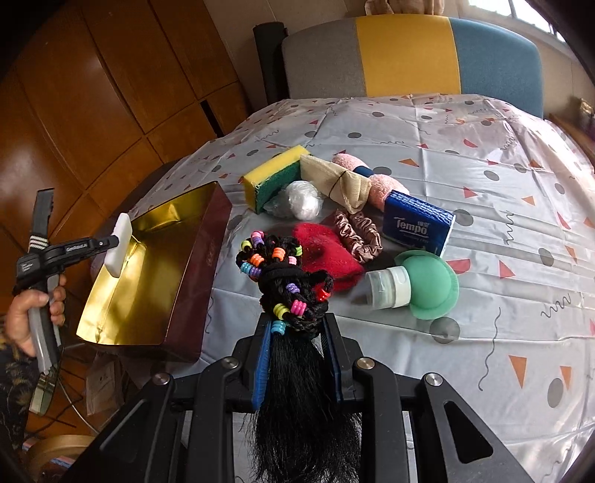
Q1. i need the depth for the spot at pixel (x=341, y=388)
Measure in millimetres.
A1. 67mm

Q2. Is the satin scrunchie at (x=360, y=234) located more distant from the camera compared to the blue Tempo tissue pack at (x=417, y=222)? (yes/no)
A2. yes

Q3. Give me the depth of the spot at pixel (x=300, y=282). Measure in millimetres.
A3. 127mm

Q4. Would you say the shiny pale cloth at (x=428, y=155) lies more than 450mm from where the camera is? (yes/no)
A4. no

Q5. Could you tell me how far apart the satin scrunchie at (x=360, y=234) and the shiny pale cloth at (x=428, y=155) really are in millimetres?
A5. 236mm

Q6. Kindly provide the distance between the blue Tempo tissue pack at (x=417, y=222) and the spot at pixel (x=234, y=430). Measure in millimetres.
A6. 257mm

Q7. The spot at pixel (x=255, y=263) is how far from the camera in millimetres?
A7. 140mm

